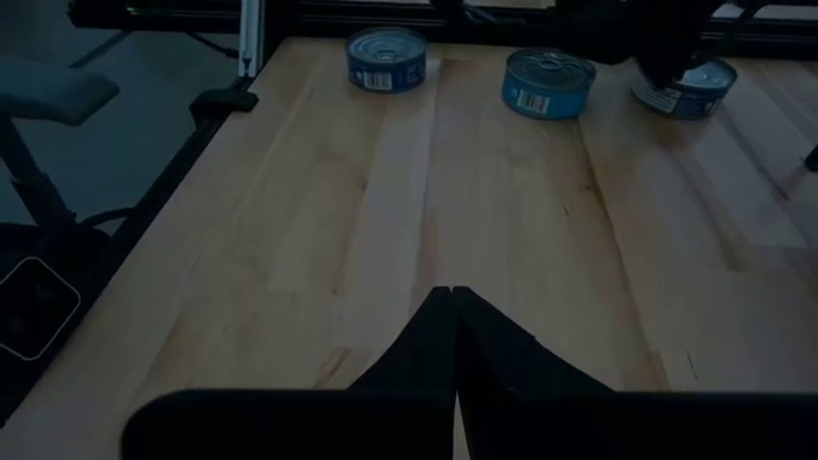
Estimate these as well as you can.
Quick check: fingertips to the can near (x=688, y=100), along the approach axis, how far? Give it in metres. Depth-wise, along the approach, the can near (x=688, y=100) lies in front of the fingers by 0.314 metres.
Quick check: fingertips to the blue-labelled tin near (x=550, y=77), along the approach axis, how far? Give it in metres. Depth-wise, along the approach, the blue-labelled tin near (x=550, y=77) lies in front of the fingers by 0.317 metres.
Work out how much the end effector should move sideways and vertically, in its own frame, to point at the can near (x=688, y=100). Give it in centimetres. The sideways and vertical offset from the gripper's axis to the can near (x=688, y=100) is 25.1 centimetres to the right and 3.6 centimetres up.
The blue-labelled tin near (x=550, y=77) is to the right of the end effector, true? yes
